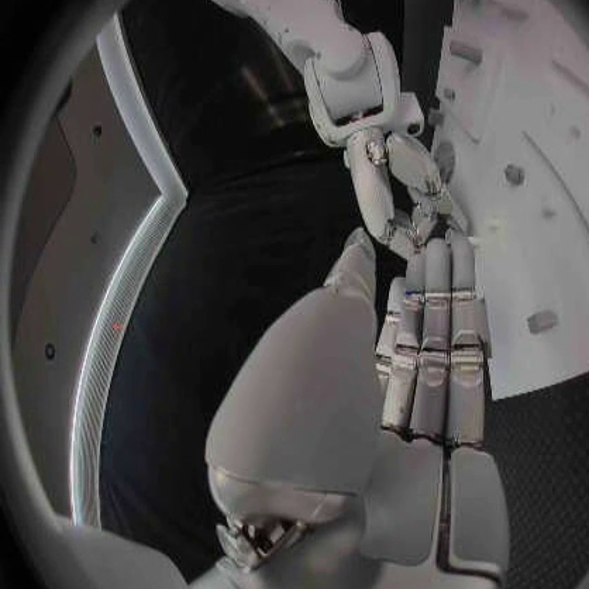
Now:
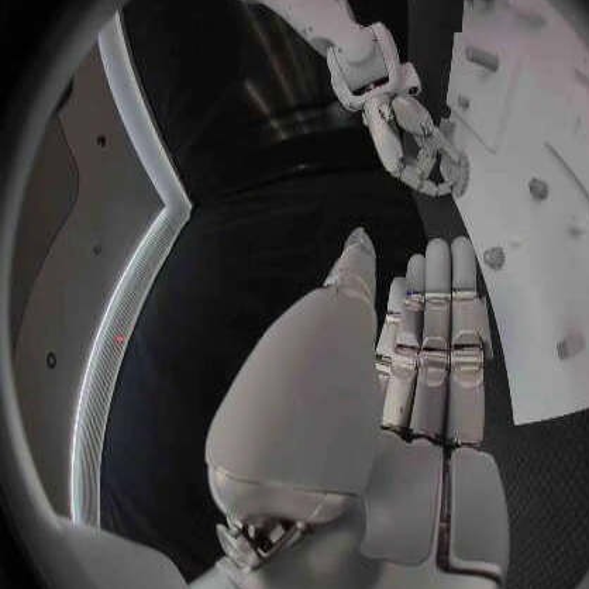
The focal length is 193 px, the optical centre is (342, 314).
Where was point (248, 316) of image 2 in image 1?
[245, 300]
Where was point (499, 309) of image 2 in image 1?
[480, 290]
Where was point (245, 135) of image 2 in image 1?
[243, 123]
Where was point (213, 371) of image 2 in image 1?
[210, 354]
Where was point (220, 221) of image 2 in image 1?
[217, 208]
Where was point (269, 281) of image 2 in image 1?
[266, 266]
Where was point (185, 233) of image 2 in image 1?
[182, 219]
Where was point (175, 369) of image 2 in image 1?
[173, 354]
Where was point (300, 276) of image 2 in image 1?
[296, 261]
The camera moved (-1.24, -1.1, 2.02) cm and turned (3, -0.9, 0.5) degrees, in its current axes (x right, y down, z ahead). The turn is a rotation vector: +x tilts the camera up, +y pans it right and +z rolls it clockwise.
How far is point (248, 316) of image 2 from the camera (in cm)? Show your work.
In image 1: (245, 300)
Lens distortion: too large to triangulate
Depth by eye: about 82.7 cm
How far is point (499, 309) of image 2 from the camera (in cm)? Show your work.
In image 1: (480, 290)
Lens distortion: too large to triangulate
Depth by eye: about 19.7 cm
